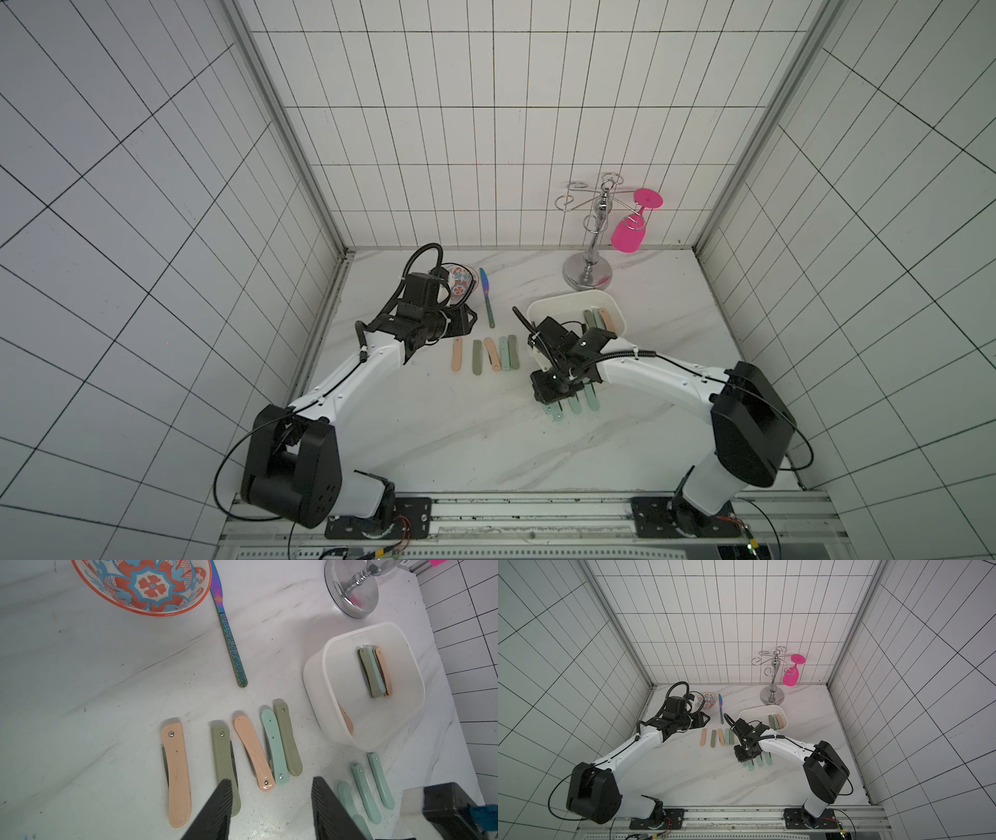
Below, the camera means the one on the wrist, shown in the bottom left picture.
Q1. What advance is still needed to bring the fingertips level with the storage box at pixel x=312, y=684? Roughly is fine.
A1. 8 inches

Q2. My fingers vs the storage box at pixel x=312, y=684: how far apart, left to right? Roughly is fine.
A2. 3 inches to the right

